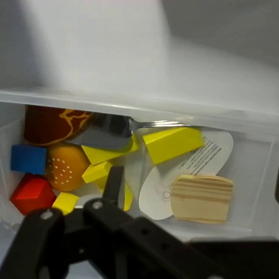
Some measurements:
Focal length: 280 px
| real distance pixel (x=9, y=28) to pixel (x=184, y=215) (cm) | 27.9 |
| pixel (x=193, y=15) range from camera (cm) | 27.0 |
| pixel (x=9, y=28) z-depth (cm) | 30.0 |
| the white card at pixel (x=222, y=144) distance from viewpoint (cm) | 30.4 |
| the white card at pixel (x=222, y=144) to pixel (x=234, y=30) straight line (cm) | 11.5 |
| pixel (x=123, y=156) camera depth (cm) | 32.8 |
